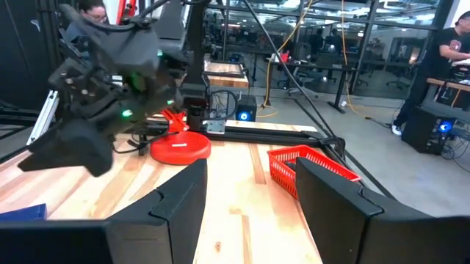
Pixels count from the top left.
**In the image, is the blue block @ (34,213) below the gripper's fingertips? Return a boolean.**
true

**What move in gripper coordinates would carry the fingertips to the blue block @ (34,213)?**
left 0.297 m / down 0.176 m / forward 0.181 m

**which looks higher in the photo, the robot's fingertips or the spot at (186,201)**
the robot's fingertips

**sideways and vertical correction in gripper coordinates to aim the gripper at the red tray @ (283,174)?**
right 0.086 m / down 0.192 m

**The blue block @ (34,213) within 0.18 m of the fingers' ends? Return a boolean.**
false

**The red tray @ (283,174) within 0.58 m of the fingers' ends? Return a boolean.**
true

